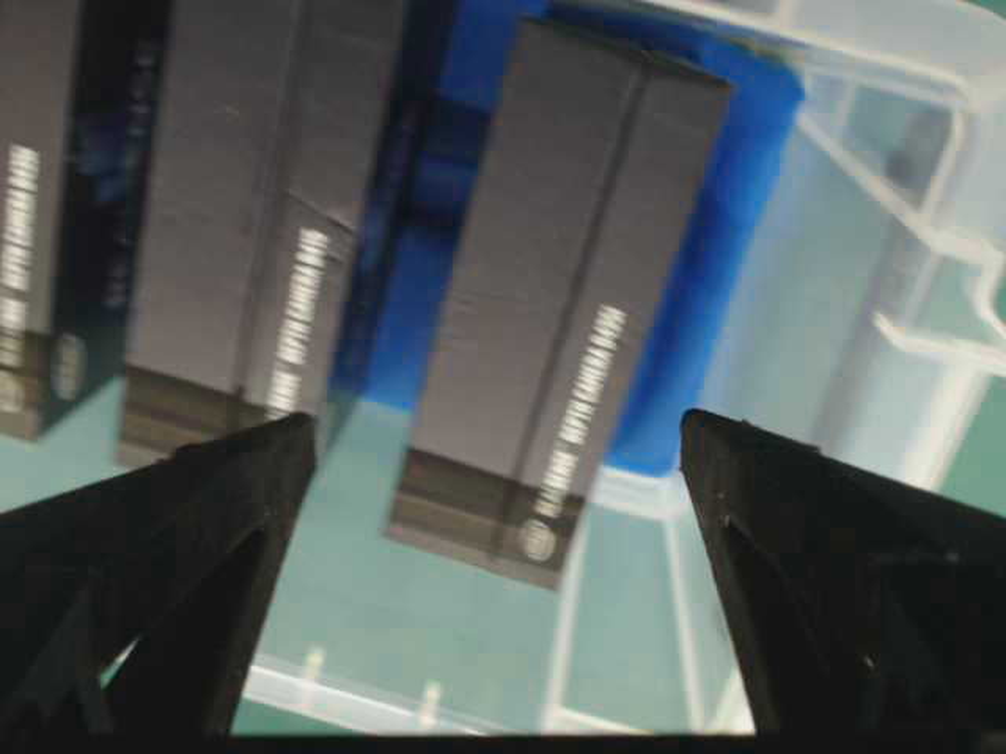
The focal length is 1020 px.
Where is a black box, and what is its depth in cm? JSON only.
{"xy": [605, 129], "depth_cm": 23.6}
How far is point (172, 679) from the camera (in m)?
0.120
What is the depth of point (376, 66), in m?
0.237
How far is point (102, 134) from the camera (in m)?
0.271
